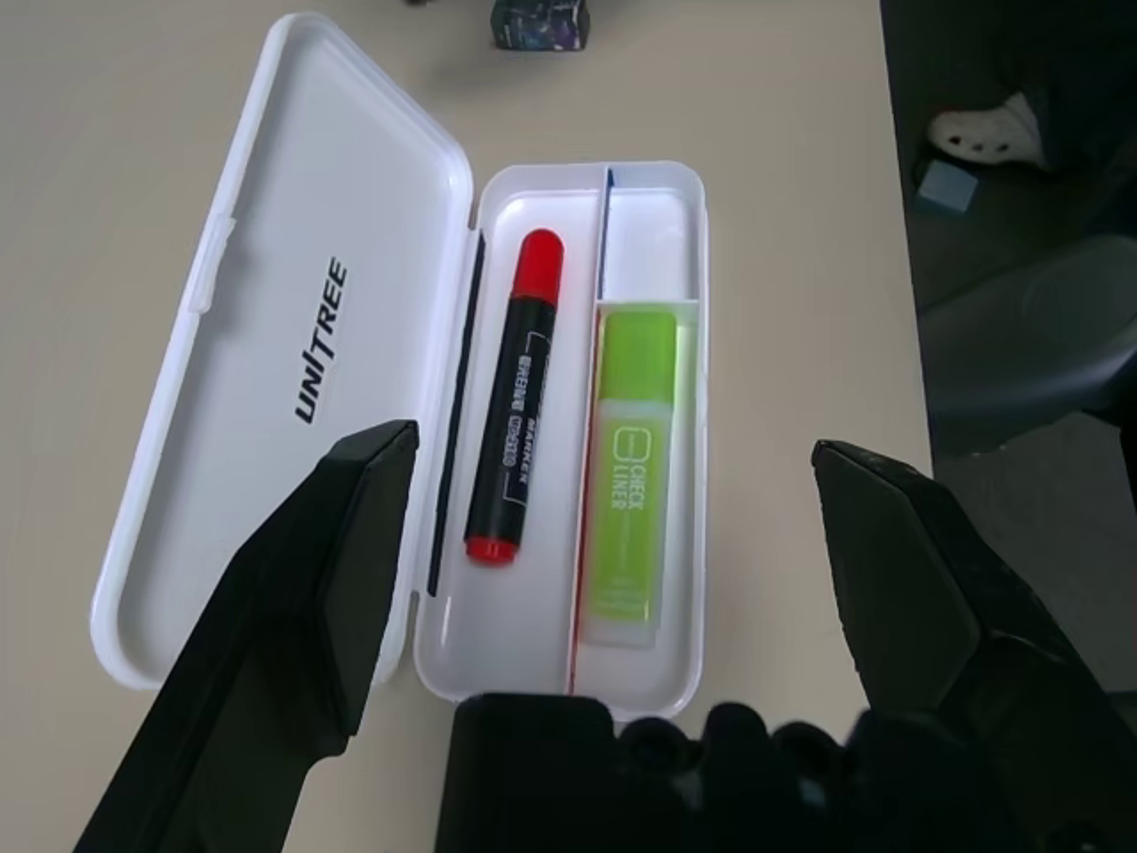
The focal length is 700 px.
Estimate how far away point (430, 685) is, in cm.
21.4
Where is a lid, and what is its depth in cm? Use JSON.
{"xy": [322, 311], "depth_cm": 21.3}
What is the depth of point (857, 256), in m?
0.255
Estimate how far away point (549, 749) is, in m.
0.061
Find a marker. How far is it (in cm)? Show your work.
Location: (500, 502)
Edges: (492, 392), (541, 401)
Span in the image = √((541 − 492)² + (401 − 392)²) = 50 px
Actual span ≈ 1.7 cm
Distance from the camera = focal length × actual span / span in the image = 700 × 1.7 / 50 = 23.8 cm
